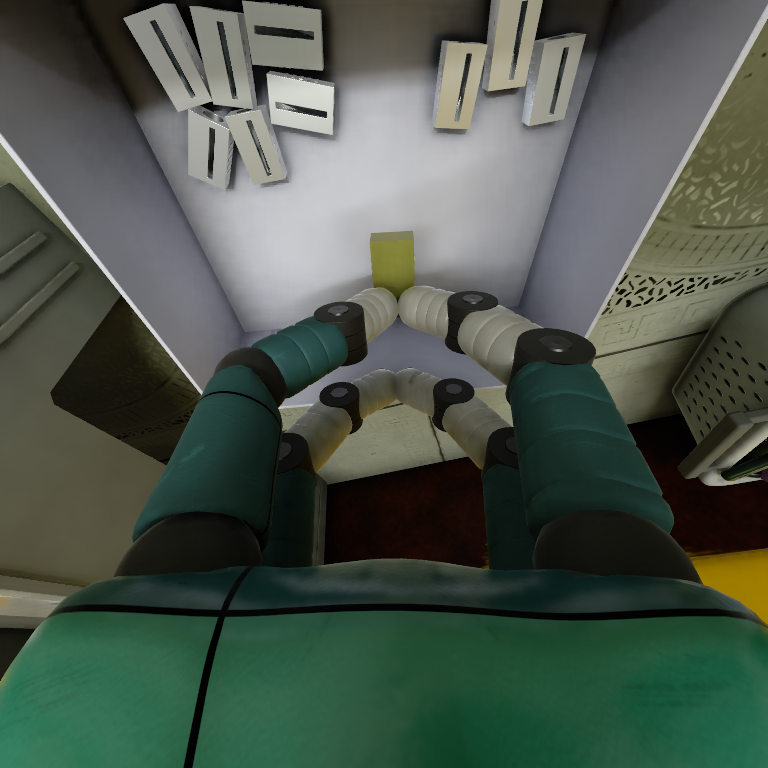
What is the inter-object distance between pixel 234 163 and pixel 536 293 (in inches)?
6.74

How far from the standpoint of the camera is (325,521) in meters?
0.382

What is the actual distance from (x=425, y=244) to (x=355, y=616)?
0.182 metres

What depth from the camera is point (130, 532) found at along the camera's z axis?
161 millimetres

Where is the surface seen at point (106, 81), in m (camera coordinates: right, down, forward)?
(-0.101, -0.110, 0.116)

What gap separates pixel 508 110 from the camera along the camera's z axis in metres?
0.137

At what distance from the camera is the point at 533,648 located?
28mm

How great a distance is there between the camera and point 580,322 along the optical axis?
15.2cm

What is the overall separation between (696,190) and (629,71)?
100 millimetres

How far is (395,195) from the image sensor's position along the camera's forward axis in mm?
159

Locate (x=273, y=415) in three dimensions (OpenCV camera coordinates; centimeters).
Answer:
(-2.4, 0.7, 7.1)

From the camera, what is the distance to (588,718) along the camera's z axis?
0.024 metres

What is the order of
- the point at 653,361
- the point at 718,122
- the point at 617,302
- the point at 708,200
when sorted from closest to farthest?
the point at 718,122, the point at 708,200, the point at 617,302, the point at 653,361

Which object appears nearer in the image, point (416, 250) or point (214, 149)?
point (214, 149)

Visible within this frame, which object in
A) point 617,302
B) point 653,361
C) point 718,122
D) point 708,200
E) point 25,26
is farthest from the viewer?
point 653,361

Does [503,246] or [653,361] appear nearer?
[503,246]

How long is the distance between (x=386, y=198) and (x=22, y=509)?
203 mm

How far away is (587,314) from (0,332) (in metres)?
0.248

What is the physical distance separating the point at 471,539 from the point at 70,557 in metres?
0.308

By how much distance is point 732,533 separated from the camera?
0.275 meters

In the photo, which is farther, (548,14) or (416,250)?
(416,250)

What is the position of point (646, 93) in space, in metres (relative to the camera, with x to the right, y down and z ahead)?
(0.087, -0.096, 0.106)

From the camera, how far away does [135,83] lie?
12.3 centimetres
